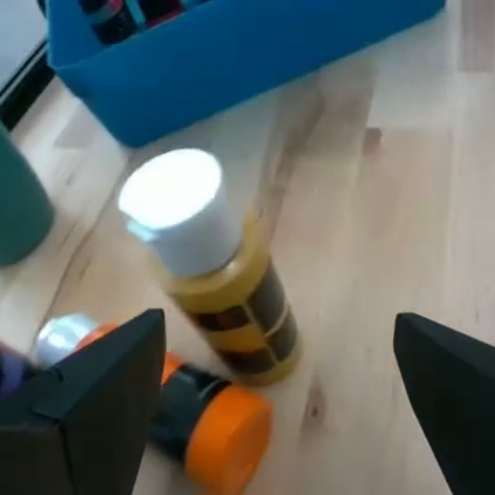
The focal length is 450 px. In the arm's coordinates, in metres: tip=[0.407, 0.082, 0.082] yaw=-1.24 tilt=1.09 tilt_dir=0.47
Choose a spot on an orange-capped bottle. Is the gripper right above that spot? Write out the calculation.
Orange-capped bottle: at (211, 425)
Spot straight below the gripper: (317, 430)
Gap right in the picture: about -0.031 m
Gap up in the picture: about -0.005 m
Picture right, in the arm's axes = (cos(yaw), sin(yaw)) = (cos(-1.24), sin(-1.24)) = (0.325, -0.946)
Picture up, in the arm's axes = (-sin(yaw), cos(yaw)) = (0.946, 0.325)
Move = gap right * picture right + gap up * picture up = -0.031 * (0.325, -0.946) + (-0.005) * (0.946, 0.325) = (-0.015, 0.028) m
Goal = tip + move = (0.407, 0.082) + (-0.015, 0.028) = (0.392, 0.110) m
Distance to move = sqrt((-0.015)^2 + 0.028^2) = 0.032 m
Lined up (within 0.02 m)? 0.032 >= 0.02, so no
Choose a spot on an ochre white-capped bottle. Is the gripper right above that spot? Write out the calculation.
Ochre white-capped bottle: at (216, 281)
Spot straight below the gripper: (317, 430)
Gap right in the picture: about -0.016 m
Gap up in the picture: about 0.015 m
Picture right, in the arm's axes = (cos(yaw), sin(yaw)) = (cos(-1.24), sin(-1.24)) = (0.325, -0.946)
Picture up, in the arm's axes = (-sin(yaw), cos(yaw)) = (0.946, 0.325)
Move = gap right * picture right + gap up * picture up = -0.016 * (0.325, -0.946) + 0.015 * (0.946, 0.325) = (0.009, 0.020) m
Goal = tip + move = (0.407, 0.082) + (0.009, 0.020) = (0.416, 0.102) m
Distance to move = sqrt(0.009^2 + 0.020^2) = 0.022 m
Lined up (within 0.02 m)? 0.022 >= 0.02, so no
